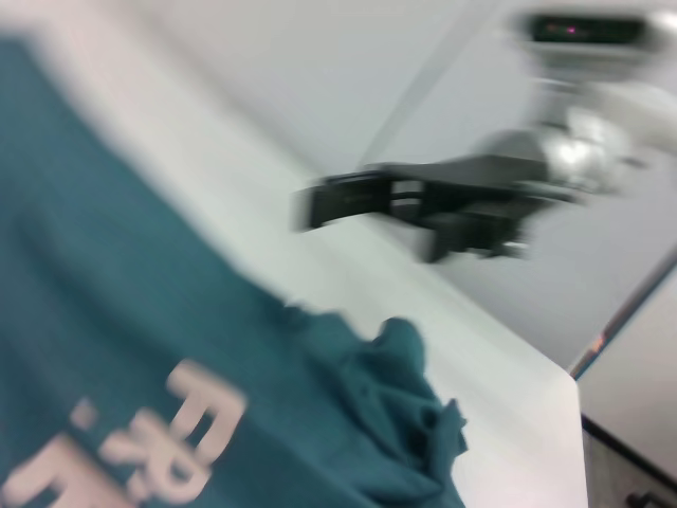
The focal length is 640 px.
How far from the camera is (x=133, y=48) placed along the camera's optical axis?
0.884 metres

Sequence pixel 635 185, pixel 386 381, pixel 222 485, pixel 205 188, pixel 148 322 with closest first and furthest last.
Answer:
pixel 222 485
pixel 148 322
pixel 386 381
pixel 205 188
pixel 635 185

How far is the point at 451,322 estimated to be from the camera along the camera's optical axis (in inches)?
28.62

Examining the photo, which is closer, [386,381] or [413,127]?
[386,381]

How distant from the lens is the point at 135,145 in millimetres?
623

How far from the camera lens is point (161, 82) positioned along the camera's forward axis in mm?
841

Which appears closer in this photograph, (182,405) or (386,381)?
(182,405)

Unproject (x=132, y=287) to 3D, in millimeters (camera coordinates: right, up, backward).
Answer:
(-127, -18, -414)

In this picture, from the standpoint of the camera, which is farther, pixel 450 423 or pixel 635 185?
pixel 635 185

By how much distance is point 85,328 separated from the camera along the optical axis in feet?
1.162

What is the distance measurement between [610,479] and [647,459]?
249 mm

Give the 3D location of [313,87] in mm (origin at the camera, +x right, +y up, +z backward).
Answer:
(-24, 234, -879)

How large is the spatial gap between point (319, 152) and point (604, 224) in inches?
14.89

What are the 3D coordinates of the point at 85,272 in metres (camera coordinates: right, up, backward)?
(-0.149, -0.008, -0.393)

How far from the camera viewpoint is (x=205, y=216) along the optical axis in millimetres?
585

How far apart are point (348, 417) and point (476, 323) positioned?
1.286 ft

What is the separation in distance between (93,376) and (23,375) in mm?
44

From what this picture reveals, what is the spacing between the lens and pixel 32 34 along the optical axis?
0.685 meters

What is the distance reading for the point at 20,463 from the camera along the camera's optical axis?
0.882 ft

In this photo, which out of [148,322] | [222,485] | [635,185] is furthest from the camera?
[635,185]

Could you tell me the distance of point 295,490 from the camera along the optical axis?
0.338 meters

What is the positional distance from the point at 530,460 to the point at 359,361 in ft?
0.574

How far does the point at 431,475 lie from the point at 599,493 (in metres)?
1.902
